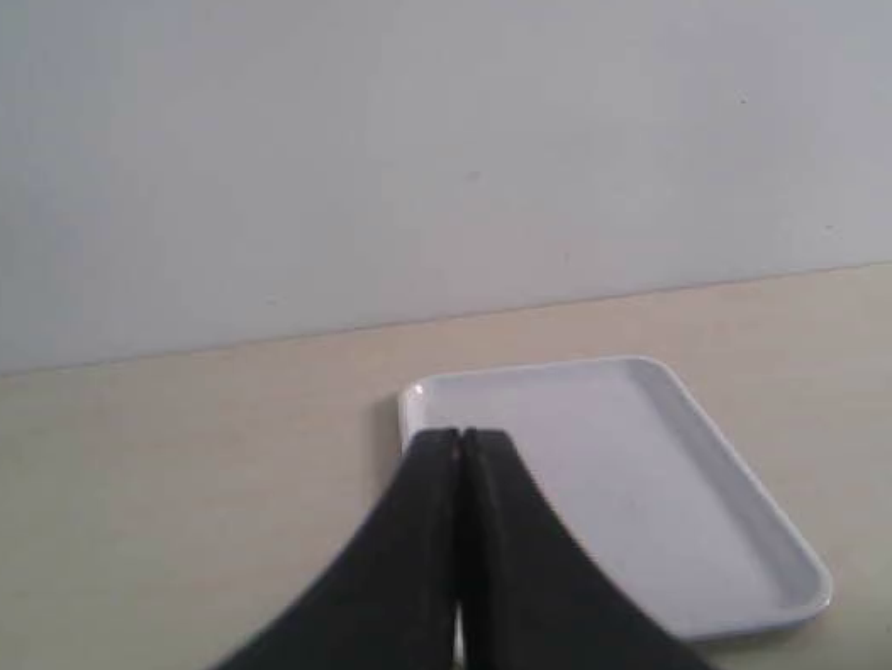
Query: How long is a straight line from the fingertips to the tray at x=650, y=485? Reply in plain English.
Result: Something like 0.400 metres.
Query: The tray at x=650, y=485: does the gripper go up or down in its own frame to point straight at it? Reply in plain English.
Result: The gripper should go down.
